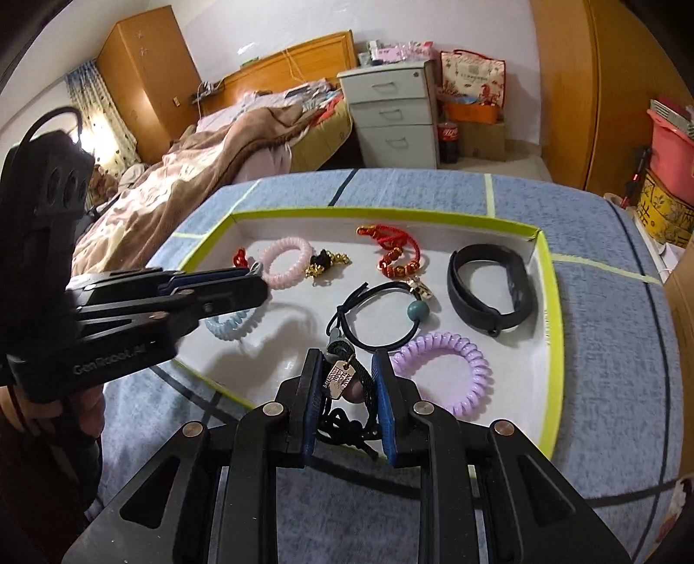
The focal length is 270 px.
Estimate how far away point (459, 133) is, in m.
1.15
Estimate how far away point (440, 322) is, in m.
0.15
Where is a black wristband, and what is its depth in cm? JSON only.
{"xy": [468, 306], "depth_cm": 13.6}
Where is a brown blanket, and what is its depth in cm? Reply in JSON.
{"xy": [138, 235], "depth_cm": 56.0}
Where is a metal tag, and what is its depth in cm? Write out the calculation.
Pixel: (341, 375)
Edges: (329, 393), (348, 363)
Size in pixels = √((348 − 329)² + (393 − 363)²) = 36 px
Real size ≈ 1.5 cm
Depth = focal length × real size / size in pixels = 270 × 1.5 / 36 = 11.2 cm
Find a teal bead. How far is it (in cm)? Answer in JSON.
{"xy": [417, 310], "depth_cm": 15.0}
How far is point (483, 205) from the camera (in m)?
0.21
